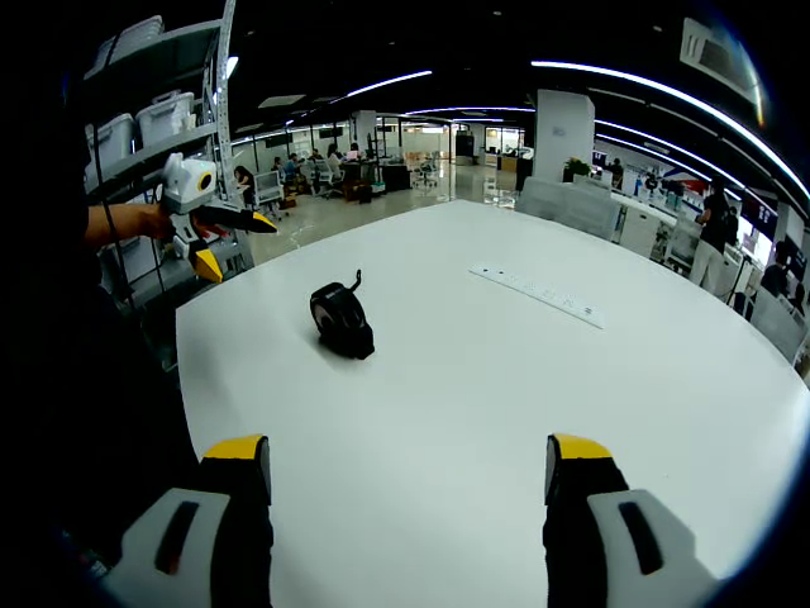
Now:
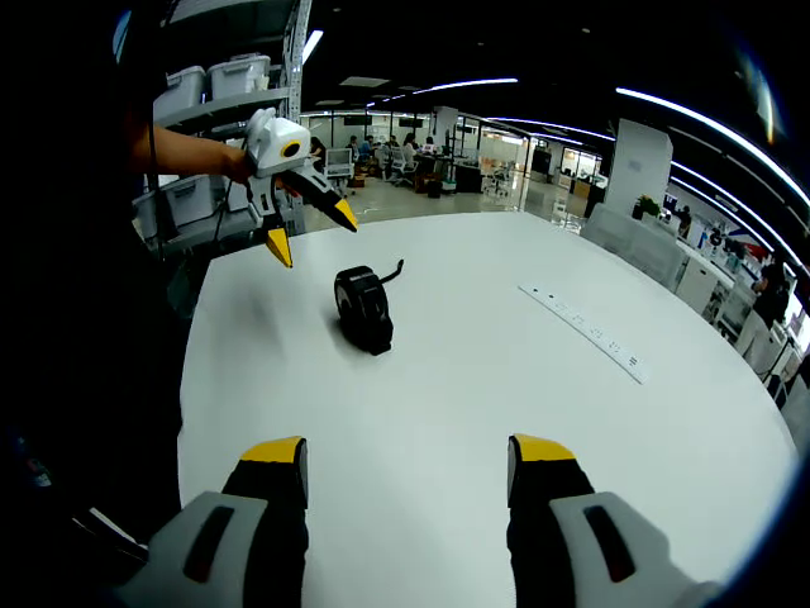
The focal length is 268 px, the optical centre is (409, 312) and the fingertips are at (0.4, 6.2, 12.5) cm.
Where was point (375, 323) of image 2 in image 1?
[356, 331]
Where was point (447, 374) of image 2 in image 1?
[429, 361]
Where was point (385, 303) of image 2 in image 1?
[361, 311]
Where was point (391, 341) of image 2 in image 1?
[374, 344]
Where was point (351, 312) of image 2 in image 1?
[333, 326]
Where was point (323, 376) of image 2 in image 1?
[321, 389]
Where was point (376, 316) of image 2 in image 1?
[357, 324]
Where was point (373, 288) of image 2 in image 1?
[348, 300]
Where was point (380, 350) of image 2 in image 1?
[366, 354]
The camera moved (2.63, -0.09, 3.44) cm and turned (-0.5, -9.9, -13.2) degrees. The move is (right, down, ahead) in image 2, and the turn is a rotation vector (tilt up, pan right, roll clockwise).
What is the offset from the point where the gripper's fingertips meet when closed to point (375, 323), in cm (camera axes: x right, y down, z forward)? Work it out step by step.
In image 1: (356, 331)
Lens distortion: small
Corrected for the turn = (356, 331) rotated by (0.5, 9.9, 13.2) degrees = (400, 321)
Disparity in x = 400 - 375 = 25 px
Pixels from centre = 400 - 409 = -9 px
Depth = (focal length * move right - pixels from centre * move ahead) / disparity = (268 * 2.63 - (-9) * 3.44) / 25 = (704.84 - (-30.96)) / 25 = 735.8 / 25 = 29.4 cm
Right of the camera = (x - centre x) * depth / focal length = (375 - 409) * 29.4 / 268 = -3.7 cm
Down from the camera = (y - centre y) * depth / focal length = (323 - 312) * 29.4 / 268 = 1.2 cm
Offset = (right, down, depth) - fingertips = (-3.7, 1.2, 29.4) - (0.4, 6.2, 12.5) = (-4.1, -5.0, 16.9) cm
Between the fingers? no
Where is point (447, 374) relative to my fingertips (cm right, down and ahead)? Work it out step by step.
In image 1: (429, 361)
Lens distortion: small
Corrected for the turn = (429, 361) rotated by (0.5, 9.9, 13.2) degrees = (464, 369)
Disparity in x = 464 - 447 = 17 px
Pixels from centre = 464 - 409 = 55 px
Depth = (focal length * move right - pixels from centre * move ahead) / disparity = (268 * 2.63 - 55 * 3.44) / 17 = (704.84 - 189.2) / 17 = 515.64 / 17 = 30.3 cm
Right of the camera ≈ 4.4 cm
Down from the camera ≈ 7.2 cm
Offset = (right, down, depth) - fingertips = (4.4, 7.2, 30.3) - (0.4, 6.2, 12.5) = (4.0, 1.0, 17.8) cm
Between the fingers? no
